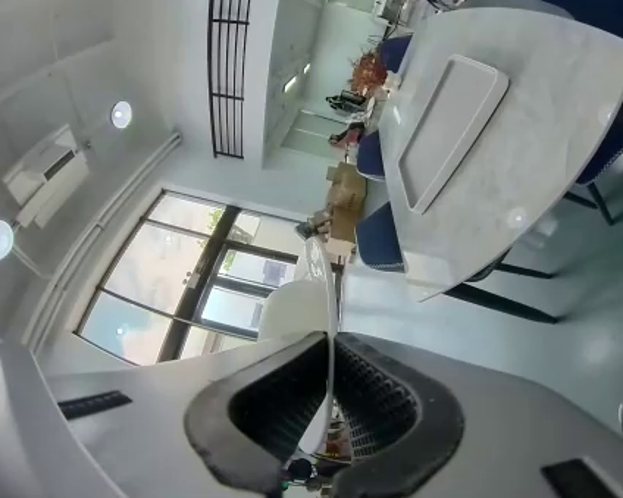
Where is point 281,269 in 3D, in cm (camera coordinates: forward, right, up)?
(422.8, -56.9, -39.1)

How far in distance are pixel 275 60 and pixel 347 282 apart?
4498mm

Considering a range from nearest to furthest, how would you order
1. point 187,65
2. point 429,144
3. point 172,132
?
point 429,144
point 187,65
point 172,132

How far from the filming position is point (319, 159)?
5.76 meters

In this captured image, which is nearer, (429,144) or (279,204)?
(429,144)

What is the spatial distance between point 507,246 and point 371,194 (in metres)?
3.59

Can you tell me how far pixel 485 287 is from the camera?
1050 millimetres

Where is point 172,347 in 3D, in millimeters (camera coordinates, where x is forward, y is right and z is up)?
(3208, -2220, -1602)

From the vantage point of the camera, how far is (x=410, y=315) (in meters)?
1.83

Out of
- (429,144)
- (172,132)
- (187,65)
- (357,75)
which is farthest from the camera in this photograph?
(172,132)

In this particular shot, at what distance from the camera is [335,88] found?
5.64 meters

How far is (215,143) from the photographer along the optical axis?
194.39 inches

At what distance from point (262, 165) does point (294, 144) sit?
4.410 ft

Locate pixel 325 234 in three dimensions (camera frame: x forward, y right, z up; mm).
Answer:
(3983, 249, 262)

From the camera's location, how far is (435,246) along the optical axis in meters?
0.46

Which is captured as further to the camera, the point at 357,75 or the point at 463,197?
the point at 357,75

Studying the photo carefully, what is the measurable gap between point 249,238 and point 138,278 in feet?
7.27

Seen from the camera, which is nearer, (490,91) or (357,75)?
(490,91)

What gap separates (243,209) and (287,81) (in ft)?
10.71

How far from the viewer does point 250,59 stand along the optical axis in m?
3.24

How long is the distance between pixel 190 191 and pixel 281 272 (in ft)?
8.99

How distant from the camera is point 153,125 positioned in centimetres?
438.3

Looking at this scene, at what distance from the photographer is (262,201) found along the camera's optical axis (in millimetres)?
4666
